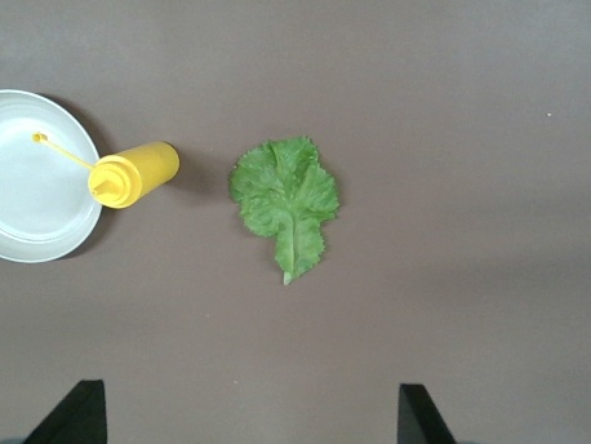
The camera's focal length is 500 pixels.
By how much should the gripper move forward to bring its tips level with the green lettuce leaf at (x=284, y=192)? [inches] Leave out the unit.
16.0
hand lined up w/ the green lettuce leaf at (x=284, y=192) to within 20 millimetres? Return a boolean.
False
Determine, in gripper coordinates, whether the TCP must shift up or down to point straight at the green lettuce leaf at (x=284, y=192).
up
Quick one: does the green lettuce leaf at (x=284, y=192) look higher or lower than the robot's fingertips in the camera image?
Higher
